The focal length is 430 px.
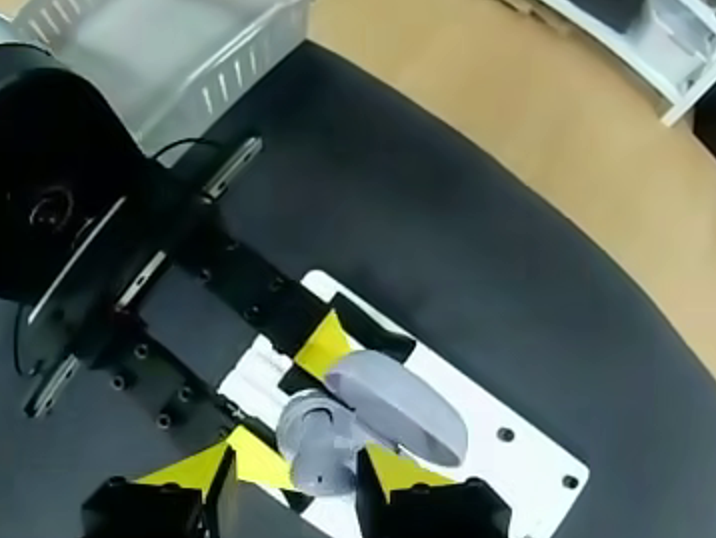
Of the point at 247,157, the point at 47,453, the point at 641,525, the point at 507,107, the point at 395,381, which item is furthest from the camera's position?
the point at 507,107

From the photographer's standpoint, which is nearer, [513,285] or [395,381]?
[395,381]

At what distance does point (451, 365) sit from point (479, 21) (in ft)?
5.248

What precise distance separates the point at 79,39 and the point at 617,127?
66.22 inches

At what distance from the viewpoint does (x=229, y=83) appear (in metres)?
0.337

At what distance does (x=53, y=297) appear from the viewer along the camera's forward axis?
0.356ft

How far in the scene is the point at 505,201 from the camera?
366 millimetres

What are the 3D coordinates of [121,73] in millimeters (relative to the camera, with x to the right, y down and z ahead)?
(-257, -227, 385)

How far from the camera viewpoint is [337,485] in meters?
0.108

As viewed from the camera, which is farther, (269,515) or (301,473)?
(269,515)

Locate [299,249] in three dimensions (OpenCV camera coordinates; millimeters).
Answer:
(-47, -16, 336)

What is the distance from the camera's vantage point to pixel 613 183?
4.200 feet

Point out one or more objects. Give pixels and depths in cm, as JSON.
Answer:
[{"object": "lid", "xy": [409, 405], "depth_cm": 10.7}]

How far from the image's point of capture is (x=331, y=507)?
0.276 m

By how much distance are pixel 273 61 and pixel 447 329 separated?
0.300 meters

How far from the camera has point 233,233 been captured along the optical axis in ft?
1.103

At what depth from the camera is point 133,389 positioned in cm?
11.9

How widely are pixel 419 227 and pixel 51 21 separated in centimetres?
51.3
